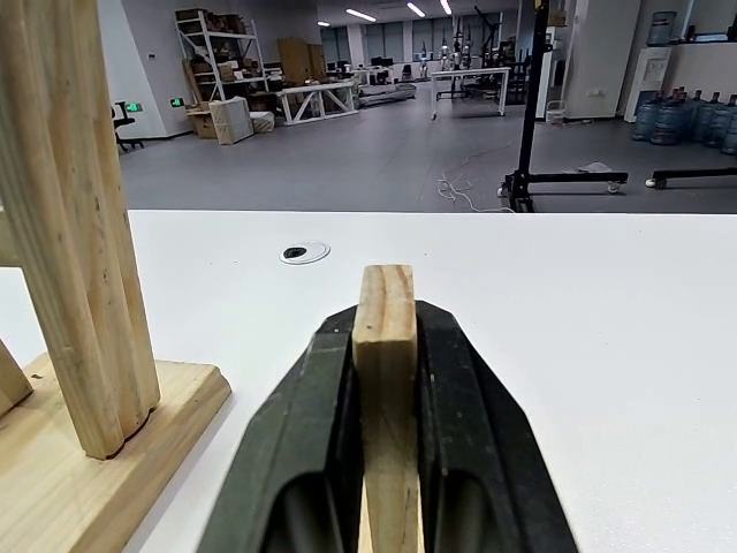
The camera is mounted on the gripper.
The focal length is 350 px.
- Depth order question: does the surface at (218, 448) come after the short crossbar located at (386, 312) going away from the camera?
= yes
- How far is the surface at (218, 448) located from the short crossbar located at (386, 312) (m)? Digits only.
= 0.166
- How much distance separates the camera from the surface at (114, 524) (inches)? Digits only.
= 5.9
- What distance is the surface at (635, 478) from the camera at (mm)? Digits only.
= 164
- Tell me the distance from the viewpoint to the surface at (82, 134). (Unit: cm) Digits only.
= 12.0
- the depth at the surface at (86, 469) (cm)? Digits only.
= 16.1
